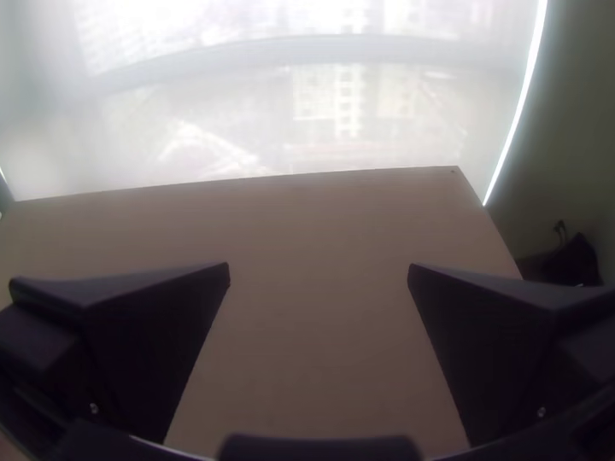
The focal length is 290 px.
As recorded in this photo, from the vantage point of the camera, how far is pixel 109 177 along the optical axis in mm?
784

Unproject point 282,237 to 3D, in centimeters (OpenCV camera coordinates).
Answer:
(-3.7, 1.1, 43.1)

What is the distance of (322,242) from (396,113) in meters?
0.419

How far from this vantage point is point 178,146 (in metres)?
0.715

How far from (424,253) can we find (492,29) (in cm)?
55.5

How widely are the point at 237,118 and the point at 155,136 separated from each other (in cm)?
24.5

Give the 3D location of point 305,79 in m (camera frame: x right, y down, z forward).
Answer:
(-0.007, -0.332, 0.589)

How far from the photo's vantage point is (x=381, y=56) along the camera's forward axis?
541 mm

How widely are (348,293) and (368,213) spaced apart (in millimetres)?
144

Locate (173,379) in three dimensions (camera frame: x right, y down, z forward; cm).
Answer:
(-3.8, 4.4, 7.0)

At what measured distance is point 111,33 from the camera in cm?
46.0

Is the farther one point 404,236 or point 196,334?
point 404,236

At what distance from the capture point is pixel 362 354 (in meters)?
0.310

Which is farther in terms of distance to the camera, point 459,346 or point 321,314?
point 321,314

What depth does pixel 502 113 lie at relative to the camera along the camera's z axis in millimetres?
621

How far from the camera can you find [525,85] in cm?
54.7

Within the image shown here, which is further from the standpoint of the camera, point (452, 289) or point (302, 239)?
point (302, 239)

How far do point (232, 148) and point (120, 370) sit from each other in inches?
28.92

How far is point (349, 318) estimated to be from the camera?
1.124 ft

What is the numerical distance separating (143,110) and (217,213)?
422mm

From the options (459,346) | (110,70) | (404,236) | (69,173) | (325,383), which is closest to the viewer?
(459,346)

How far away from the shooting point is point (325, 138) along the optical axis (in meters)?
0.703

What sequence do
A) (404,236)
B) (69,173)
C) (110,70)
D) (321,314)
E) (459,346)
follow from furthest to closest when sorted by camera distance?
(69,173) → (110,70) → (404,236) → (321,314) → (459,346)
